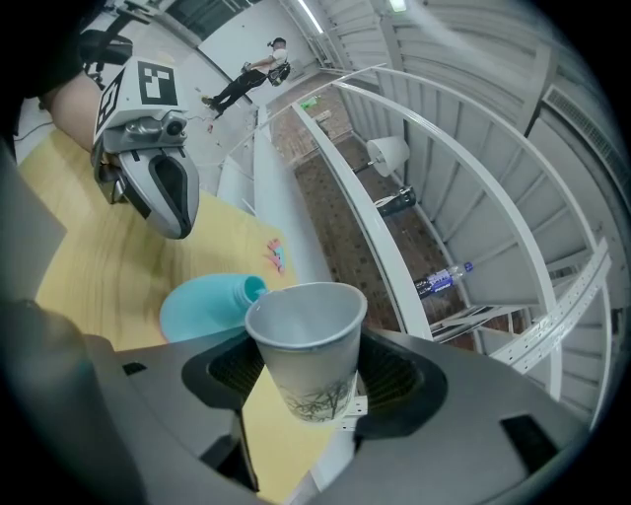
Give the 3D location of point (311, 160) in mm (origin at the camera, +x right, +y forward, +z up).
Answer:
(-17, 1596, 1098)

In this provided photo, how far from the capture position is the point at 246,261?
29.7 centimetres

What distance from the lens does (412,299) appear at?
304 mm

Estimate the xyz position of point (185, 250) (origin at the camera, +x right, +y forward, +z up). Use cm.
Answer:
(-19.4, 18.8, 0.5)

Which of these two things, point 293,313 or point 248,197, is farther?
point 248,197

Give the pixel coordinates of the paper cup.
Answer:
(306,345)

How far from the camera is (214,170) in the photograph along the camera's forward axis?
1241 mm

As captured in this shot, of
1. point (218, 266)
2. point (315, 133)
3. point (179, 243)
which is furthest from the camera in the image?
point (315, 133)

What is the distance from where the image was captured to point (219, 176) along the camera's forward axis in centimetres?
128.4

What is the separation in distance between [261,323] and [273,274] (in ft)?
0.922

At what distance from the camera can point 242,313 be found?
0.321 ft

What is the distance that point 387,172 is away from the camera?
68.7 centimetres

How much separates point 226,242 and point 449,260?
3.584 feet

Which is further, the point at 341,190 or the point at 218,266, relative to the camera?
the point at 341,190

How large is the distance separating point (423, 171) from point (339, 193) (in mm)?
745

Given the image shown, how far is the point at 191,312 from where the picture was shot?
0.319 feet

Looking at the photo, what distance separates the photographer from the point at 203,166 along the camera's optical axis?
1.116 meters

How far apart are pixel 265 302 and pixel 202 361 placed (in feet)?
0.168
